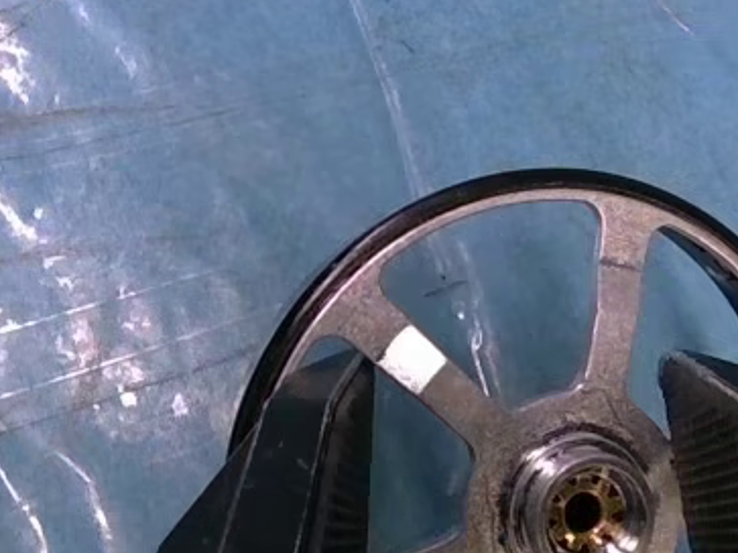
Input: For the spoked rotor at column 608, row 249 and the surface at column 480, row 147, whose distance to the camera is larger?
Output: the surface at column 480, row 147
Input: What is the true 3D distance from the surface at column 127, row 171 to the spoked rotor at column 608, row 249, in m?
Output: 0.074 meters
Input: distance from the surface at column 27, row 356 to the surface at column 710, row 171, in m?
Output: 0.127 meters
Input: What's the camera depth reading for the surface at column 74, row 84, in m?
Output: 0.131 meters
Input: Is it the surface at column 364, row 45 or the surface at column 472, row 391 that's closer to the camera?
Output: the surface at column 472, row 391
